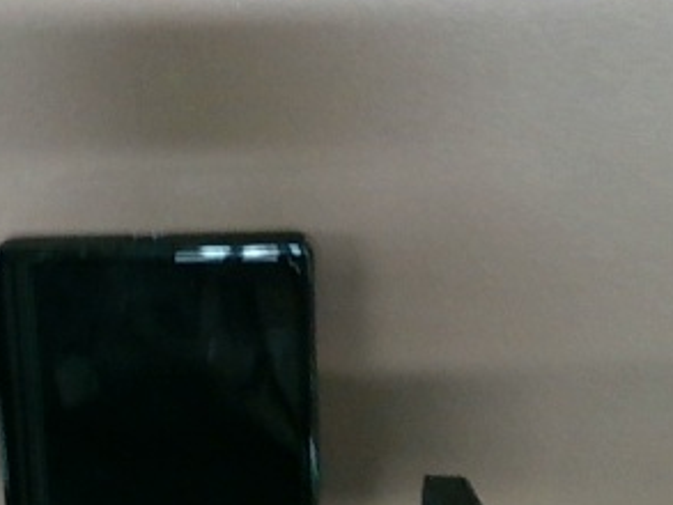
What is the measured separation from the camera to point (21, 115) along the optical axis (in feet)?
0.58

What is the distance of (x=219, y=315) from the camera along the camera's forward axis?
7.24 inches

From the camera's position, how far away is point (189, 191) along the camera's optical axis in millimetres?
185

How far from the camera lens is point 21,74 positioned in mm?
175

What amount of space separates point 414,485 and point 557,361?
4.3cm

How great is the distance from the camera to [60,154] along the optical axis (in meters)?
0.18

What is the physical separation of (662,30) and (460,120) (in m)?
0.04

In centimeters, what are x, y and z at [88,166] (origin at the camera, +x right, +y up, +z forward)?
(-5.2, 1.8, 18.3)

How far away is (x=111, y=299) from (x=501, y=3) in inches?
3.87

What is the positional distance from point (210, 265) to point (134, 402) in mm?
36

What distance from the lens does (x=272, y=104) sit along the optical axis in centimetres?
18.0

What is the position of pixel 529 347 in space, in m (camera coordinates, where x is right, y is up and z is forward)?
(0.040, -0.020, 0.200)

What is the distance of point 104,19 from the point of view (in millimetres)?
172

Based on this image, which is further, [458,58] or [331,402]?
[331,402]

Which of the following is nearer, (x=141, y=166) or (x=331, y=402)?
(x=141, y=166)

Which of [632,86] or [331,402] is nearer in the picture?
[632,86]

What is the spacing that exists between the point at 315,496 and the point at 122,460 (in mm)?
43

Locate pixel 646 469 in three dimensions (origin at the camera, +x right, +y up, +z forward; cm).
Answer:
(6.7, -4.7, 21.1)

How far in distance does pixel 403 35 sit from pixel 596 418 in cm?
9.4

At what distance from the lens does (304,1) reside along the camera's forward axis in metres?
0.17

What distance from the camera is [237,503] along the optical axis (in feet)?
0.65
